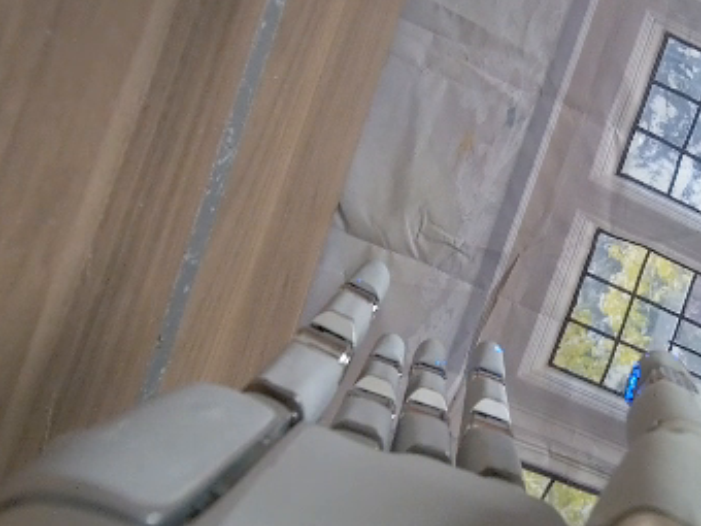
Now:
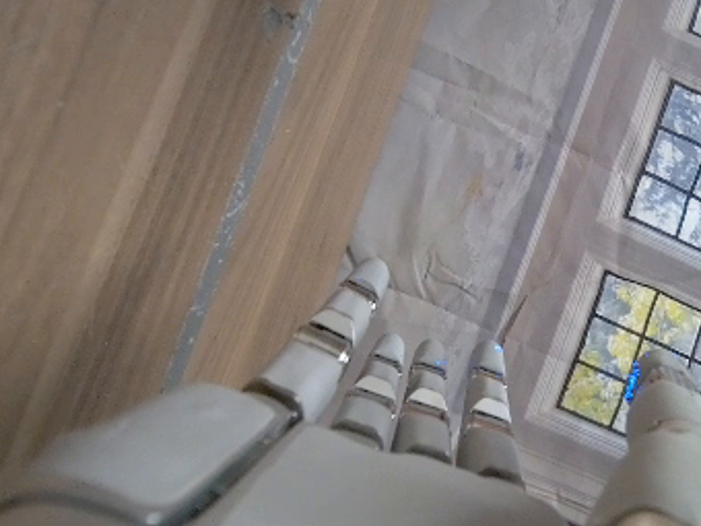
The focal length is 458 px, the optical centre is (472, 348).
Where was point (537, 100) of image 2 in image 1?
[529, 52]
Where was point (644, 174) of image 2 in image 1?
[637, 130]
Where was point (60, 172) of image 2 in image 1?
[53, 103]
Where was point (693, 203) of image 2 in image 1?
[685, 160]
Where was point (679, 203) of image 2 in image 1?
[671, 160]
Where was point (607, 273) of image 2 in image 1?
[599, 231]
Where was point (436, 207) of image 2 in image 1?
[427, 164]
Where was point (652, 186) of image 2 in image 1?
[645, 143]
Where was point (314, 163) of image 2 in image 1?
[303, 114]
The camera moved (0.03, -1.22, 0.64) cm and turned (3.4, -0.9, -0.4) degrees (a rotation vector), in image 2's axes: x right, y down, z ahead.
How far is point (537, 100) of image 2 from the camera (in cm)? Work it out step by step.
Match in image 1: (529, 52)
Lens distortion: small, but non-square pixels can throw off triangulation
Depth ≈ 54.2 cm
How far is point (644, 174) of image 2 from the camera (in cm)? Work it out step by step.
Match in image 1: (637, 130)
Lens distortion: small, but non-square pixels can throw off triangulation
Depth ≈ 54.7 cm
